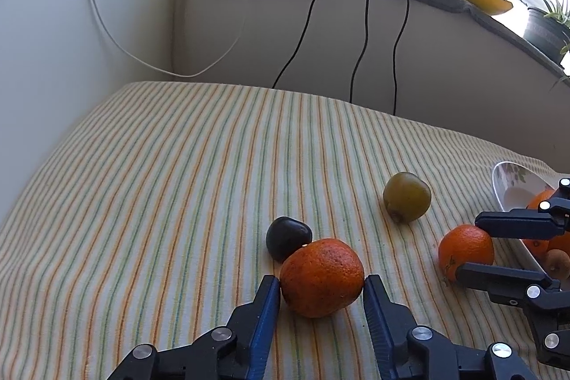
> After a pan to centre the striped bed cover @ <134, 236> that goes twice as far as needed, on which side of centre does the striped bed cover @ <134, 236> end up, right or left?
right
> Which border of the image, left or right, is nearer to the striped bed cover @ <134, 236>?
left
